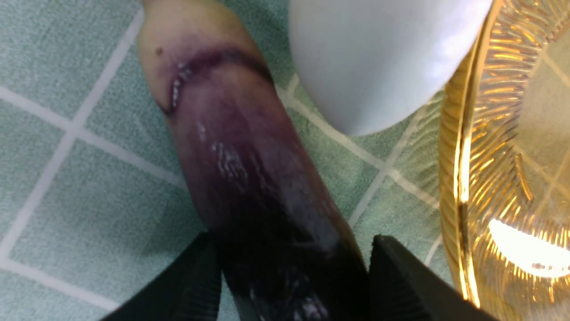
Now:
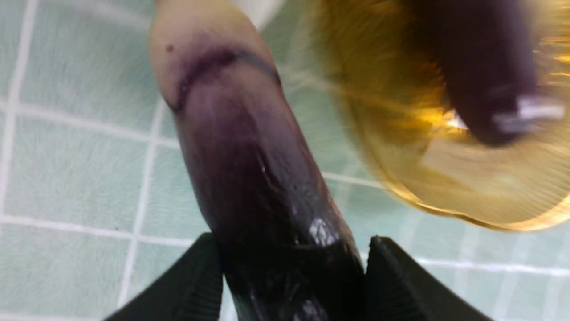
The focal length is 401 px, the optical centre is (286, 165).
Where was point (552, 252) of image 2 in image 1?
out of view
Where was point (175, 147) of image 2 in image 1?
hidden
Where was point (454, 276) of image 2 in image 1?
out of view
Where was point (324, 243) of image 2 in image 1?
moved
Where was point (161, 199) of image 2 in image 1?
hidden
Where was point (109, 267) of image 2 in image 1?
out of view
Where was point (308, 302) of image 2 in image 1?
moved
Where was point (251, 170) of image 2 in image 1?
moved
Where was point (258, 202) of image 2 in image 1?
moved
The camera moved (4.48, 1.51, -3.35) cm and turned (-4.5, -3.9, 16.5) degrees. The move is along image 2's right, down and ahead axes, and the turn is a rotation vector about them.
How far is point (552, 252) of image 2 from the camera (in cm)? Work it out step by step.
Match in image 1: out of view, so can't triangulate
Estimated depth ≈ 27.4 cm
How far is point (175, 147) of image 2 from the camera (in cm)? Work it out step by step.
Match in image 1: hidden, so can't triangulate
Estimated depth ≈ 16.3 cm
